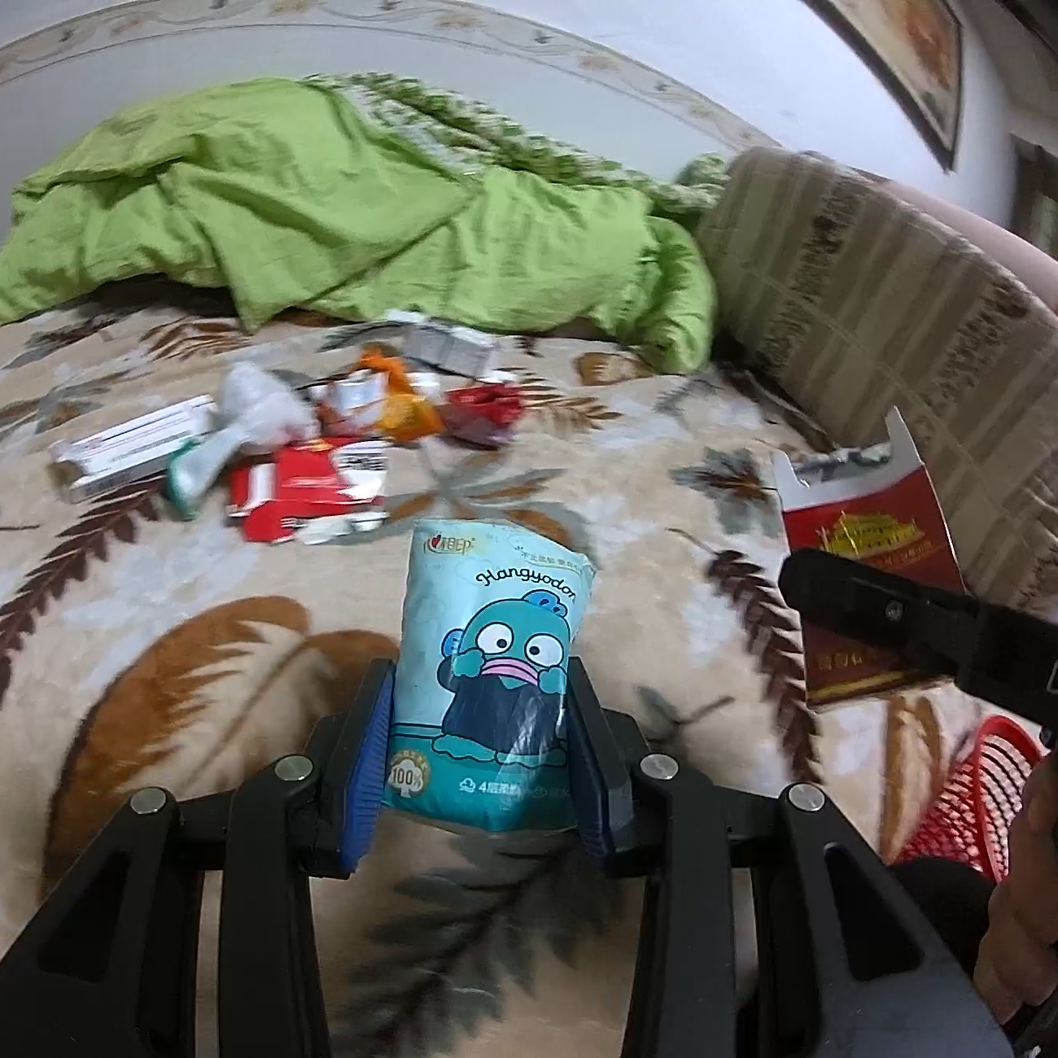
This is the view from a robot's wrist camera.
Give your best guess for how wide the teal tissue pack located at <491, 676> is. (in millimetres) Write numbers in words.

Thirty-seven millimetres.

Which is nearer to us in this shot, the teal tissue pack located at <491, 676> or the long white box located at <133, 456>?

The teal tissue pack.

